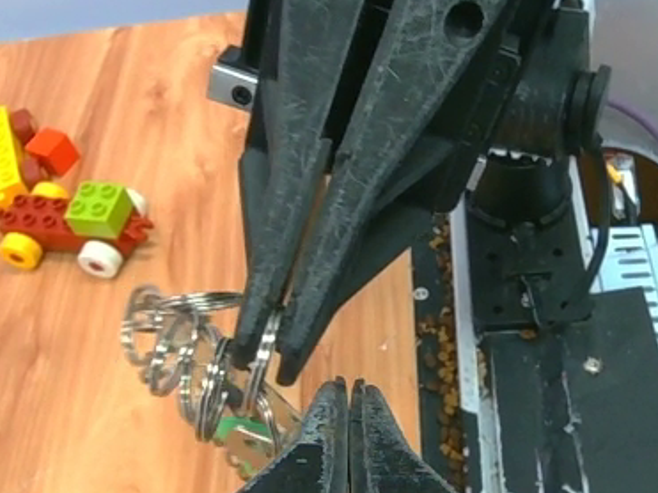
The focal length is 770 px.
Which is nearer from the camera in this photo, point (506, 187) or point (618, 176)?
point (506, 187)

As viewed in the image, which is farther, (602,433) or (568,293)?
(568,293)

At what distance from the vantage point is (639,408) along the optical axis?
16.02 inches

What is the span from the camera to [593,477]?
0.387 meters

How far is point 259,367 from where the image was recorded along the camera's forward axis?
153 mm

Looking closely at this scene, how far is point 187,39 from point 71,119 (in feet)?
0.410

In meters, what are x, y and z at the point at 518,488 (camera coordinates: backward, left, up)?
(-0.395, -0.101, -0.129)

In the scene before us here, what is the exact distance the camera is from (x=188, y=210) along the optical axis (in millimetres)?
563

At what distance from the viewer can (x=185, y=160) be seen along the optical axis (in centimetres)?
59.7

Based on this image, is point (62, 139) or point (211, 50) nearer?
point (62, 139)

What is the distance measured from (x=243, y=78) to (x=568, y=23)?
0.780ft

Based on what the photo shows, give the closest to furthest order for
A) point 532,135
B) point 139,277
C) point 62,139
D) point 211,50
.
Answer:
point 532,135 < point 139,277 < point 62,139 < point 211,50

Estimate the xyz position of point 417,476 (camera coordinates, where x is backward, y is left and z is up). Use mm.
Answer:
(-97, -12, -30)

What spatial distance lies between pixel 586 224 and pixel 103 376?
0.324 m

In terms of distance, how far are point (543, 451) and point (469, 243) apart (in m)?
0.145

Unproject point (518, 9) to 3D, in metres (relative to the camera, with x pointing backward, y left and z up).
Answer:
(-0.187, -0.046, 0.056)

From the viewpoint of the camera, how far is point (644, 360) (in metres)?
0.425

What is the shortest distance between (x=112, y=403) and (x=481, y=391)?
22.4cm

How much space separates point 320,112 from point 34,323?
0.420 metres

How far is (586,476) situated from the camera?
0.388 meters

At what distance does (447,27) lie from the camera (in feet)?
0.521

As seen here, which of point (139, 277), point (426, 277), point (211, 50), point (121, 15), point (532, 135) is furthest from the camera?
point (121, 15)

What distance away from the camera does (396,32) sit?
15.7 cm
